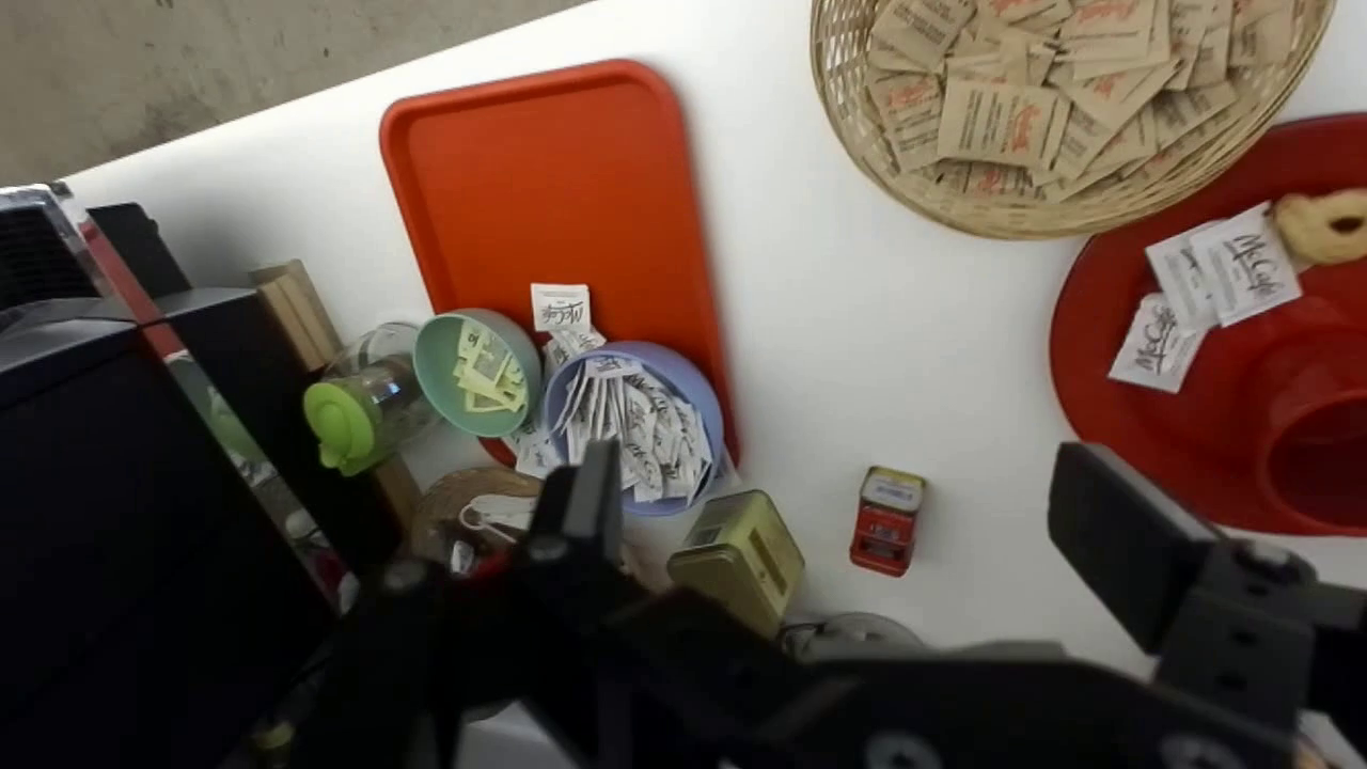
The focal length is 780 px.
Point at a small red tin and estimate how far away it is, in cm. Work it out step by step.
Location: (886, 523)
Edge pixels: (874, 572), (897, 470)
Apparent size = sqrt((897 - 874)^2 + (572 - 470)^2) = 105 px
Real size: about 8.1 cm
Distance from the camera = focal length * real size / apparent size = 780 * 8.1 / 105 = 60.2 cm
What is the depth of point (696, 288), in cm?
60.3
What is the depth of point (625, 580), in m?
0.110
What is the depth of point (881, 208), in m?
0.524
